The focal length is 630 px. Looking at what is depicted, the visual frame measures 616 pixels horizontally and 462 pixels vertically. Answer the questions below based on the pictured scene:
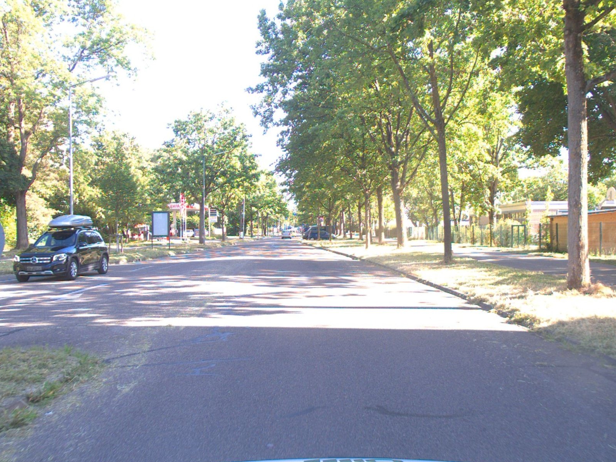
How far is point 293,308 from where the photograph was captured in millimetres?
12280

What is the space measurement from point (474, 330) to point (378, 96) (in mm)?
27223

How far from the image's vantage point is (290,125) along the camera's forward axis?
37738 millimetres

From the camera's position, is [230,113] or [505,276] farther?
[230,113]

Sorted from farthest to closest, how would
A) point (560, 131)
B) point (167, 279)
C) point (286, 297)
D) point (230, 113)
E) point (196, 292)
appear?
point (230, 113) > point (560, 131) > point (167, 279) > point (196, 292) > point (286, 297)

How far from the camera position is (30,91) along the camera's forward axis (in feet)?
121

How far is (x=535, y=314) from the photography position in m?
10.3

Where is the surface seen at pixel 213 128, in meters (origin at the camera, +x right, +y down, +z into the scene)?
(-10.04, -10.32, 66.27)

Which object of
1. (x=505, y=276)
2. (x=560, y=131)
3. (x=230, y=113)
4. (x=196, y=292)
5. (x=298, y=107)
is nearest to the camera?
(x=196, y=292)

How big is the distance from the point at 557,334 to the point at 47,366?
6.79m

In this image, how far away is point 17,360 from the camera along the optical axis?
675 centimetres

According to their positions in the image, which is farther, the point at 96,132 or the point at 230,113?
the point at 230,113

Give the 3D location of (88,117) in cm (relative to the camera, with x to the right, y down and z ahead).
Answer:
(-1505, -742, 4315)

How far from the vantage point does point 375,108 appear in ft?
107

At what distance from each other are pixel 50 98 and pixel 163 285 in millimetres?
27403

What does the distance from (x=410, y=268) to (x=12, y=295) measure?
41.7 ft

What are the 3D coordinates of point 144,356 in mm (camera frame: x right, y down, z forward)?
(-1940, 1421, 7481)

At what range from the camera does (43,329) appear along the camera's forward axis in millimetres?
9620

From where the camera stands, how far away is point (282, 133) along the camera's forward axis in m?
37.7

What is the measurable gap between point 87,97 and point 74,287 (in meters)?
27.4

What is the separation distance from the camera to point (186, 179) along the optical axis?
61.7m

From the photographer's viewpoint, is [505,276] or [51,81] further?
[51,81]

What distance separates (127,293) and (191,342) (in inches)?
282
